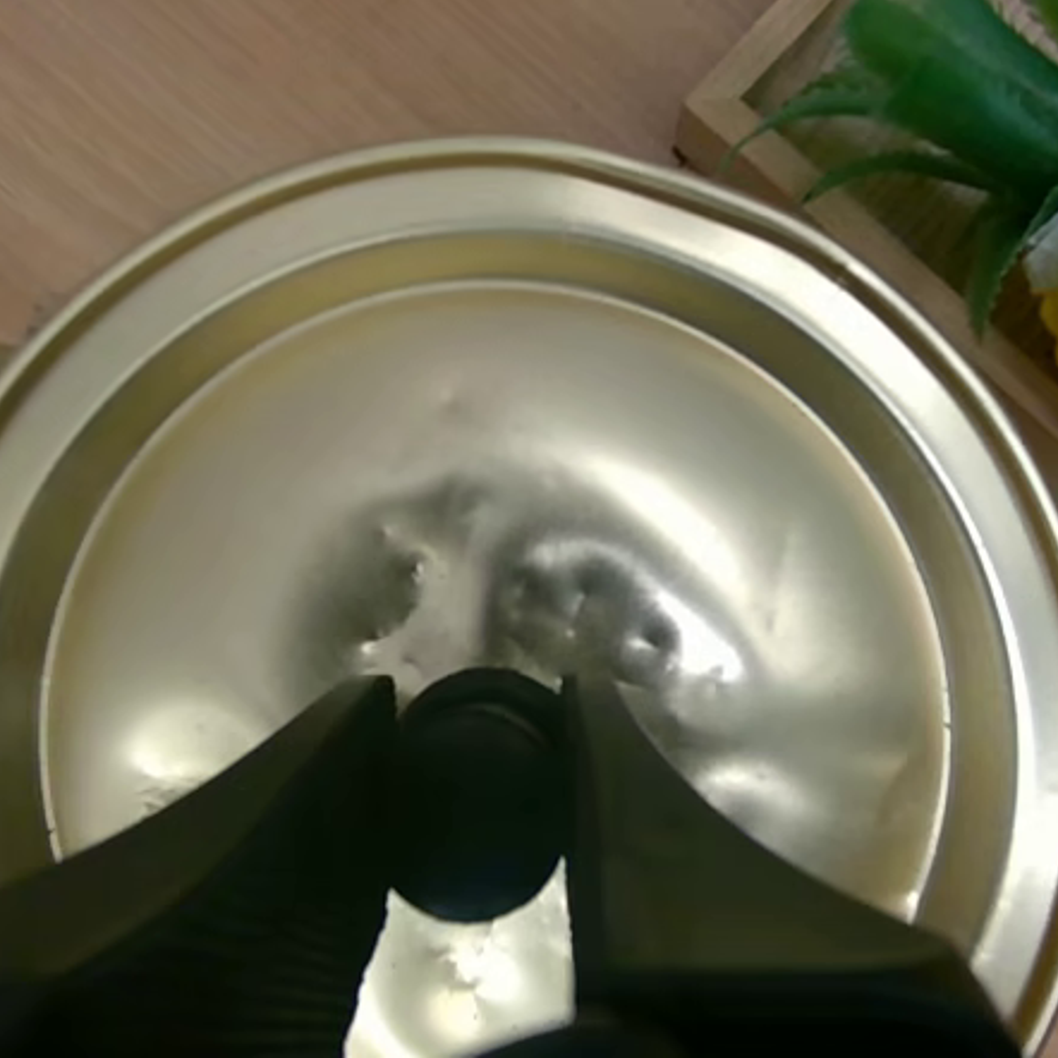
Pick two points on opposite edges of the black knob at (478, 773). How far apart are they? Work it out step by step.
Real size ≈ 3.1 cm
Endpoints: (478, 669), (478, 922)
Size in the image = 922 - 669 = 253 px
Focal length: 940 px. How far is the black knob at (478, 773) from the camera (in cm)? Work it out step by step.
Depth = focal length * real size / size in the image = 940 * 3.1 / 253 = 11.5 cm
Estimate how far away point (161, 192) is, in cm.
21.2
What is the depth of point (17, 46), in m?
0.212
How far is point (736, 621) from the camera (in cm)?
14.2
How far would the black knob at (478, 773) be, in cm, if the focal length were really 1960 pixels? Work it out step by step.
Depth = focal length * real size / size in the image = 1960 * 3.1 / 253 = 24.0 cm
